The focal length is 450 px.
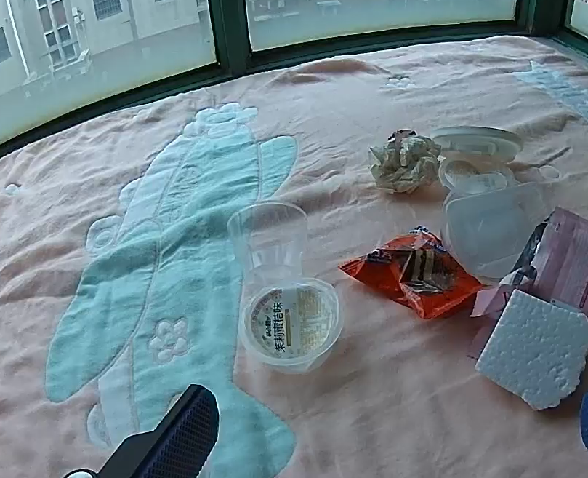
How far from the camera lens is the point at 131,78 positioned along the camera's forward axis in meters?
0.681

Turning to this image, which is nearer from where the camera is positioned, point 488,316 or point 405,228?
point 488,316

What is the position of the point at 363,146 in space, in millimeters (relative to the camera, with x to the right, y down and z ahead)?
(75, -102, 483)

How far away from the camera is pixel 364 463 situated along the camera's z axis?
235 mm

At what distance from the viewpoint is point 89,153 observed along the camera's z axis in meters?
0.575

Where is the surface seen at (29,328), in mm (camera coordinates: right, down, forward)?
(-251, 76, 358)

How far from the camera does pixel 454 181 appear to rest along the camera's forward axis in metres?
0.364

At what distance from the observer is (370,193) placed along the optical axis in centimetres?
41.9

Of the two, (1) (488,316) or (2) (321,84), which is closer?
(1) (488,316)

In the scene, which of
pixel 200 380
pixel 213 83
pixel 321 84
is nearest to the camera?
pixel 200 380

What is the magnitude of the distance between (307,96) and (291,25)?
198mm

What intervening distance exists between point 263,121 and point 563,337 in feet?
1.450

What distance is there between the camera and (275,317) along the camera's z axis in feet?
0.974

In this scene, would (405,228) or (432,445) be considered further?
(405,228)

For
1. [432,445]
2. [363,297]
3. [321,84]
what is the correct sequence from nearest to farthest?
[432,445], [363,297], [321,84]

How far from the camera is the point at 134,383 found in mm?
304

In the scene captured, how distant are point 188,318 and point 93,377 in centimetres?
9.2

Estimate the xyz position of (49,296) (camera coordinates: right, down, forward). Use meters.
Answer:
(-0.240, 0.050, 0.383)

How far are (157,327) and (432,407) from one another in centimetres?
21.6

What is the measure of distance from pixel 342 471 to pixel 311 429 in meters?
0.034

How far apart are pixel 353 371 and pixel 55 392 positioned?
236 mm

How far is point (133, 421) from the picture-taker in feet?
0.922

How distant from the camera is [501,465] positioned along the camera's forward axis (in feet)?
0.702
